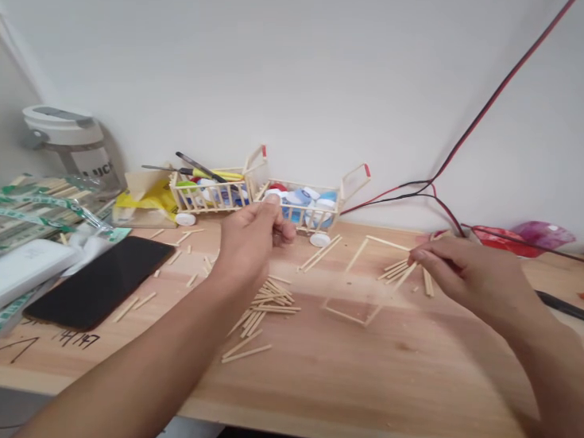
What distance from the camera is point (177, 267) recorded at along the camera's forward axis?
0.34 meters

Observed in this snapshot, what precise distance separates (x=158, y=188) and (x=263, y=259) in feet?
0.97

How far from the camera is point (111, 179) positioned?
0.44m

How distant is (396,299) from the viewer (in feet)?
1.10

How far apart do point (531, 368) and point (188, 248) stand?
1.340ft

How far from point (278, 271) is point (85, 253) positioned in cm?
26.0

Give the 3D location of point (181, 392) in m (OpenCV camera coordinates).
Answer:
(-0.088, 0.183, 0.188)

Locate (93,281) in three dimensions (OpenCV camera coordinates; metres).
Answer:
(-0.600, 0.253, 0.738)

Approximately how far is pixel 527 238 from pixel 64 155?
0.80 m

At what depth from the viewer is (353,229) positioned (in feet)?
1.63

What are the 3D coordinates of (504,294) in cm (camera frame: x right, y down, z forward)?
(17.6, 8.3, 20.7)

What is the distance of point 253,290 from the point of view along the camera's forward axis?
225 millimetres

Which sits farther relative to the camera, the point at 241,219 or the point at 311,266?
the point at 311,266

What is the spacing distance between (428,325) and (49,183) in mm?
579

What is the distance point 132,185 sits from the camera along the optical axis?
38.4 cm

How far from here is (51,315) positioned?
0.69m

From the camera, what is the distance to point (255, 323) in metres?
0.28

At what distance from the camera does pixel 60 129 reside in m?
0.35

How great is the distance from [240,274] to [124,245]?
752mm
